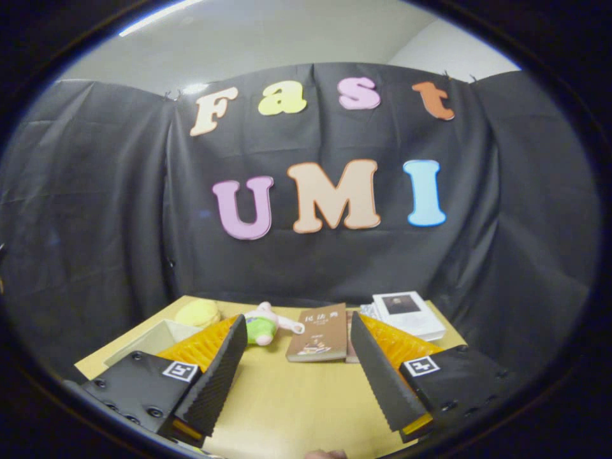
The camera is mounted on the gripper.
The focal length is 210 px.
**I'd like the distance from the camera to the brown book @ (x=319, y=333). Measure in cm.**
~53.1cm

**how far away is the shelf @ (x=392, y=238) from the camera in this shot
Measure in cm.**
shelf not found

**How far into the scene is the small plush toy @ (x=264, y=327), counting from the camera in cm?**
~52.5cm

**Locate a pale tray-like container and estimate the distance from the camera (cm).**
(x=155, y=336), 35.2cm

